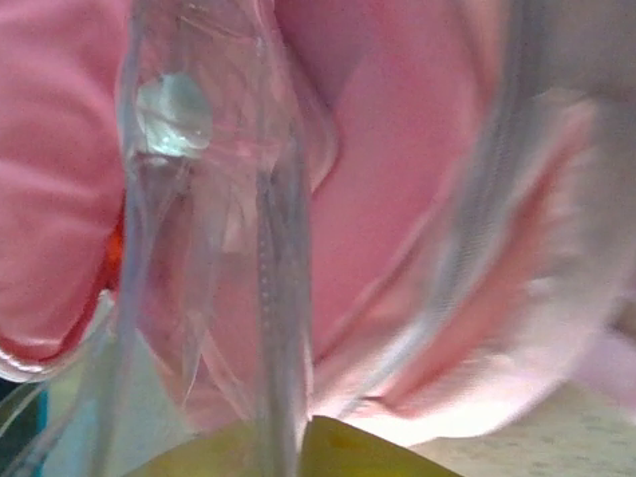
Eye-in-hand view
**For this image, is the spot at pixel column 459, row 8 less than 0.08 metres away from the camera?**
No

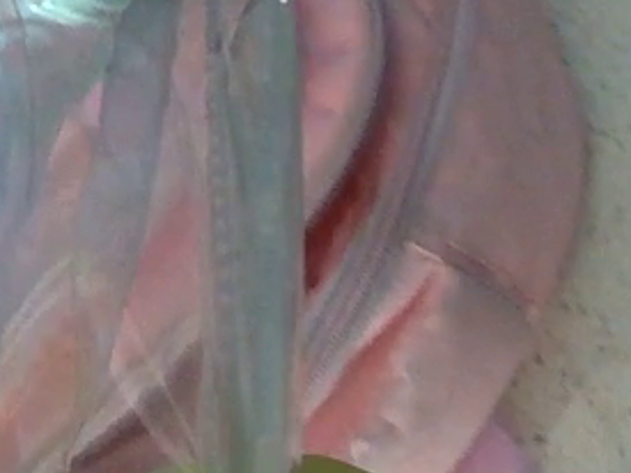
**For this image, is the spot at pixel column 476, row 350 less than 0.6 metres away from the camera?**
Yes

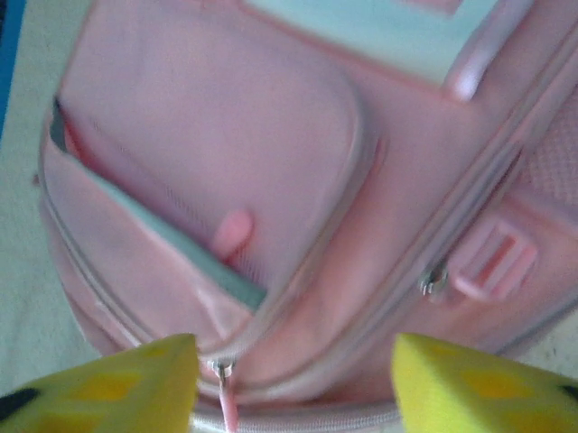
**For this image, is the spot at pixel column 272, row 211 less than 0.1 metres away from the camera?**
No

